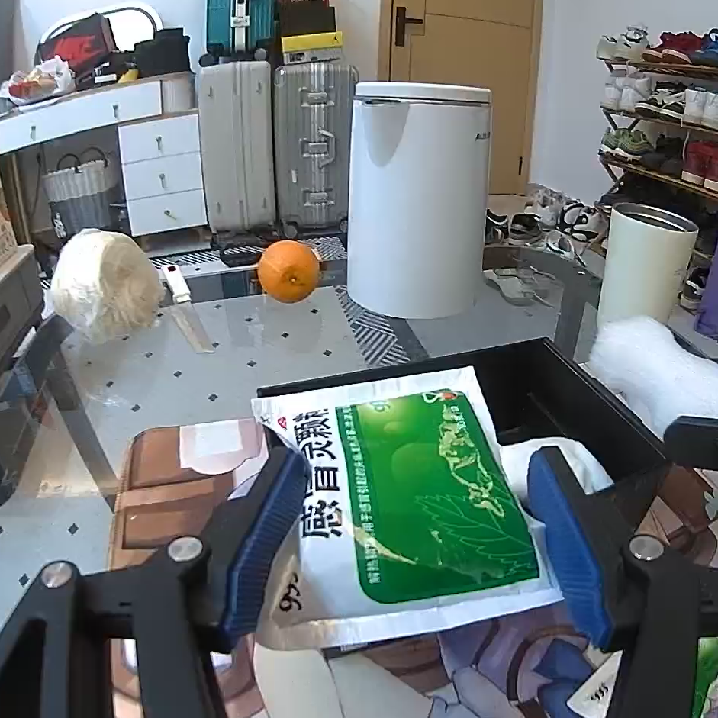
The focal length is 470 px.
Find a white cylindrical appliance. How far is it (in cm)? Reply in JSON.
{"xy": [422, 142], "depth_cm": 37.9}
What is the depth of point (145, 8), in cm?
147.7
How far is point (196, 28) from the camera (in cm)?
148.9
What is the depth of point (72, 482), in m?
0.24
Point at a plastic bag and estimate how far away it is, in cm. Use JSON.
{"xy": [104, 283], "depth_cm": 35.8}
